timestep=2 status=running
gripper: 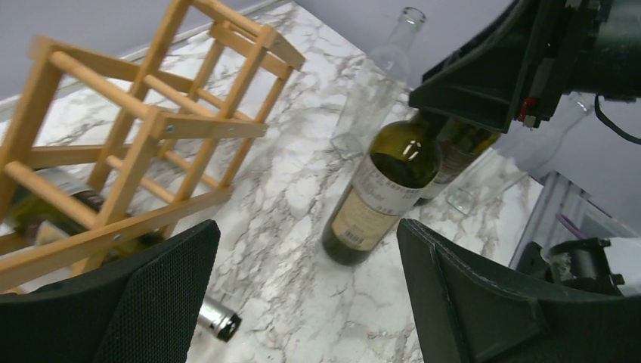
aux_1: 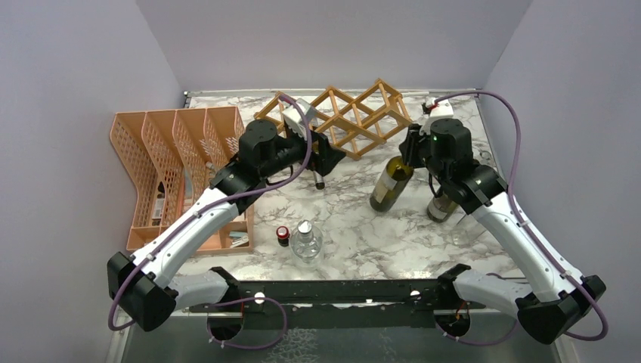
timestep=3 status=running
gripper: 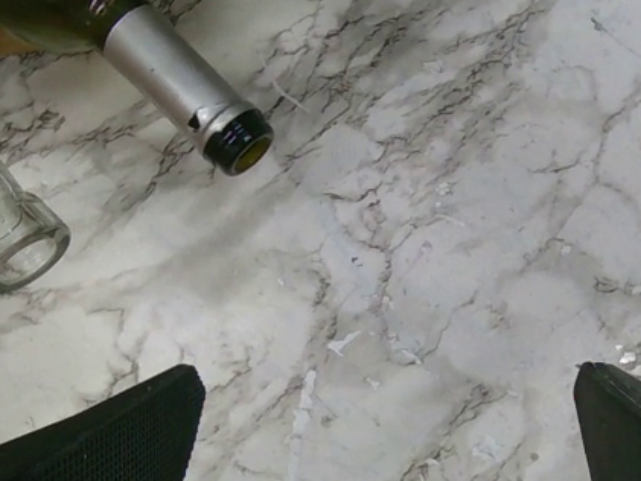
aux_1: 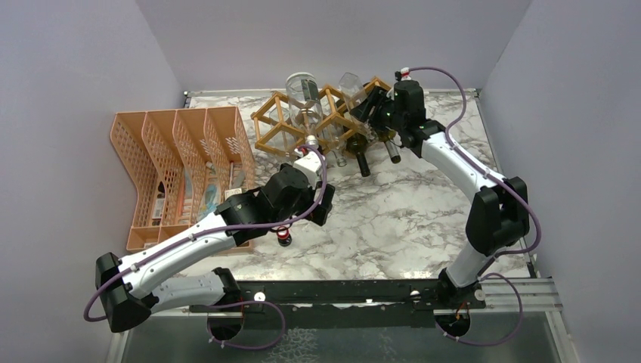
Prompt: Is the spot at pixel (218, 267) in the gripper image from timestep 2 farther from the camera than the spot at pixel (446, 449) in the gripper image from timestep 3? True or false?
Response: True

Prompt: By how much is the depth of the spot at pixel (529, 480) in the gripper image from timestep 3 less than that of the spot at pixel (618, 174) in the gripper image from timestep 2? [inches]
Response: 11.7 in

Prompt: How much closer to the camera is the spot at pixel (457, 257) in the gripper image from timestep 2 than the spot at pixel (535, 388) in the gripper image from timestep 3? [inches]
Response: 9.3 in

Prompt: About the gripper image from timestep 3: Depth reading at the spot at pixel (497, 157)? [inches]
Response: Roughly 13.9 in

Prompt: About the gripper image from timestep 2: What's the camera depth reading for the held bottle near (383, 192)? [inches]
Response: Roughly 12.7 in

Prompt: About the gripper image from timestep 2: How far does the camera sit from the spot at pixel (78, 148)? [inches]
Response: Roughly 13.5 in

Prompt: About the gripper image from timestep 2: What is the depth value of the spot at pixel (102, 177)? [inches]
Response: Roughly 15.0 in

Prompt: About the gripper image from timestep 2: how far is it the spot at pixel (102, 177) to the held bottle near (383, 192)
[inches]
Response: Roughly 12.7 in

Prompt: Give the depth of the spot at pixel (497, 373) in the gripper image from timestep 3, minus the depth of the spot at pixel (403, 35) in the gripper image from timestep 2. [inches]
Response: -2.1 in

